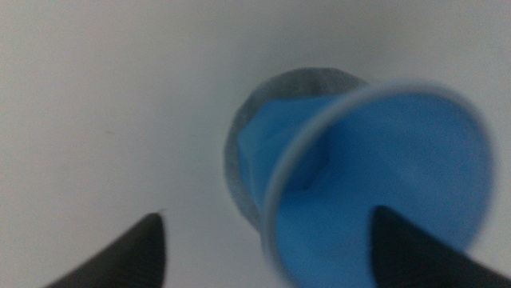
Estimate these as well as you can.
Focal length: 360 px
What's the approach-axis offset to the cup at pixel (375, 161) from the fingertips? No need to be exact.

~73 mm

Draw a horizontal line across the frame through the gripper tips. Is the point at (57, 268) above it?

no

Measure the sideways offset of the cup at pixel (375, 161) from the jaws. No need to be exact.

right: 59 mm

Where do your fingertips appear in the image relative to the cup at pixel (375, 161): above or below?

below

